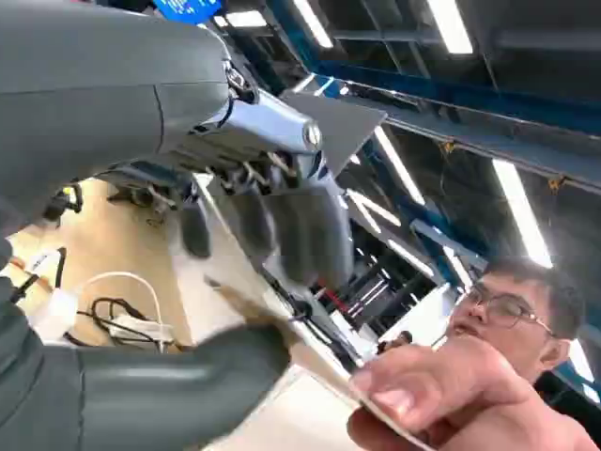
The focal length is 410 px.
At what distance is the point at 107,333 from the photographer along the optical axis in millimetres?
603

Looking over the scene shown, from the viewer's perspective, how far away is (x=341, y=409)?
1.444 feet

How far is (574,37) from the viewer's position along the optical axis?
2100 mm

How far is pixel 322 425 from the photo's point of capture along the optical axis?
0.44 m
